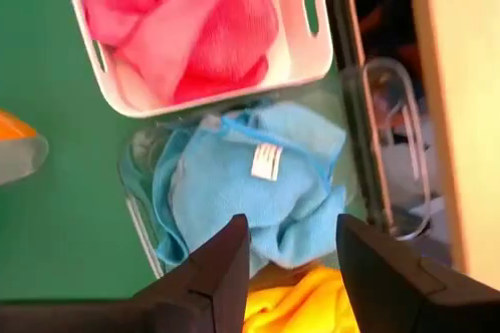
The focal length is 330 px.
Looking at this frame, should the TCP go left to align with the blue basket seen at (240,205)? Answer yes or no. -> yes
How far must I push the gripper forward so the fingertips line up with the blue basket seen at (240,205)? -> 13.8 centimeters more.
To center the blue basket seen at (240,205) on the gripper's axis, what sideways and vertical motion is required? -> Move the gripper 2.6 centimeters to the left and 5.3 centimeters down.
